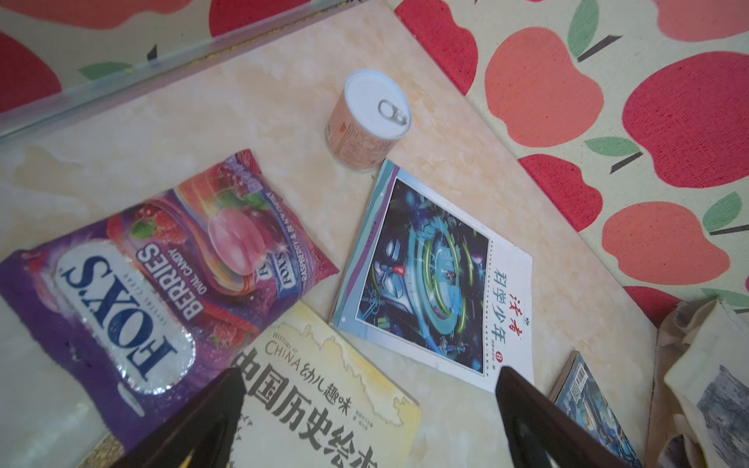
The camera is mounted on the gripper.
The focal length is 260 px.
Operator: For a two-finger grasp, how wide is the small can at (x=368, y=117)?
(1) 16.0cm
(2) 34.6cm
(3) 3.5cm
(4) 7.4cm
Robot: (4)
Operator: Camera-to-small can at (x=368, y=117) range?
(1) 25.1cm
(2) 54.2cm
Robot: (1)
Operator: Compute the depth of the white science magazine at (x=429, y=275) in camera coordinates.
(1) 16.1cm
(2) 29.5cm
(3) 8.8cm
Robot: (2)
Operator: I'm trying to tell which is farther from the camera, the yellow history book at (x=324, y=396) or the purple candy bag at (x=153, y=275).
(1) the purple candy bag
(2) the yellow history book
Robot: (2)
